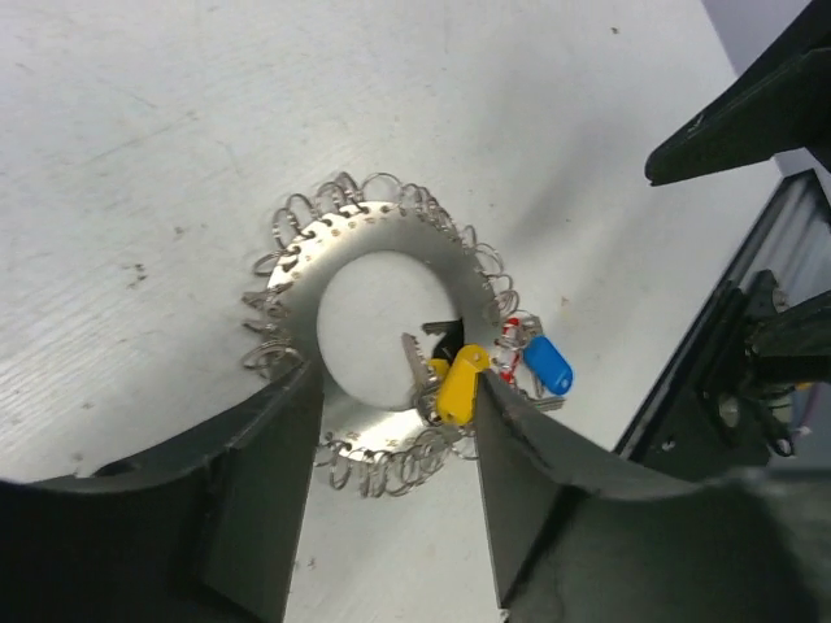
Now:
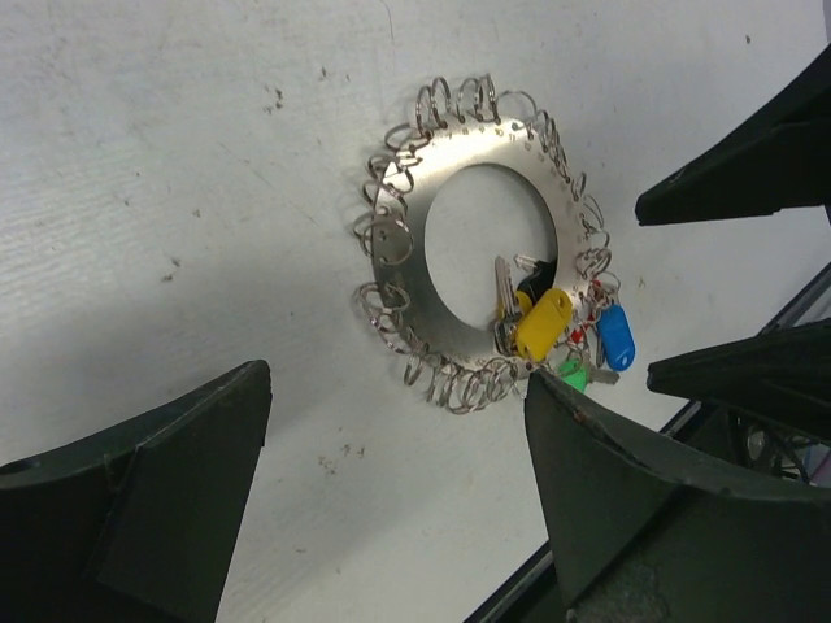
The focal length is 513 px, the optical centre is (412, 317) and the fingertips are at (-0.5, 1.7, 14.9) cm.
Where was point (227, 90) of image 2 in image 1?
[87, 283]
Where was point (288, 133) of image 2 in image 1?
[158, 298]
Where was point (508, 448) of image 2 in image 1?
[464, 507]
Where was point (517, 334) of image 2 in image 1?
[438, 403]
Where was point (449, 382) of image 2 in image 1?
[382, 469]
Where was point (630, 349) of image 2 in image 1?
[566, 371]
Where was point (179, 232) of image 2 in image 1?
[75, 429]
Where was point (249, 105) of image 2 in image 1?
[113, 289]
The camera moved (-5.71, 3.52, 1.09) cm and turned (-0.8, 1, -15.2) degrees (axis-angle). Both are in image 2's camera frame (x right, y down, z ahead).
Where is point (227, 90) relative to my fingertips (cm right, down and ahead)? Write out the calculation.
Same point in image 1: (87, 283)
Lens distortion: small
Without the rotation = (87, 283) rotated by (0.8, -1, 15.2) degrees = (95, 189)
Shift in x = 95 - 227 = -132 px
Pixels from centre = 95 - 412 = -317 px
Depth = (focal length · move right - pixels from centre · move ahead) / shift = (513 · (-5.71) - (-317) · 1.09) / (-132) = (-2929.23 - (-345.53)) / (-132) = -2583.7 / (-132) = 19.6 cm
Right of the camera = (x - centre x) · depth / focal length = (227 - 412) · 19.6 / 513 = -7.1 cm
Down from the camera = (y - centre y) · depth / focal length = (90 - 317) · 19.6 / 513 = -8.7 cm
From the fingertips = (right, down, depth) - fingertips = (-7.1, -8.7, 19.6) - (-0.5, 1.7, 14.9) = (-6.6, -10.4, 4.7) cm
Between the fingers? no
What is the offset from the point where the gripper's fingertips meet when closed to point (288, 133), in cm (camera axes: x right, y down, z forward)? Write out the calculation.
Same point in image 1: (158, 298)
Lens distortion: small
Without the rotation = (158, 298) rotated by (0.8, -1, 15.2) degrees = (161, 223)
Shift in x = 161 - 288 = -127 px
Pixels from centre = 161 - 412 = -251 px
Depth = (focal length · move right - pixels from centre · move ahead) / shift = (513 · (-5.71) - (-251) · 1.09) / (-127) = (-2929.23 - (-273.59)) / (-127) = -2655.64 / (-127) = 20.9 cm
Right of the camera = (x - centre x) · depth / focal length = (288 - 412) · 20.9 / 513 = -5.1 cm
Down from the camera = (y - centre y) · depth / focal length = (133 - 317) · 20.9 / 513 = -7.5 cm
From the fingertips = (right, down, depth) - fingertips = (-5.1, -7.5, 20.9) - (-0.5, 1.7, 14.9) = (-4.6, -9.2, 6.0) cm
Between the fingers? no
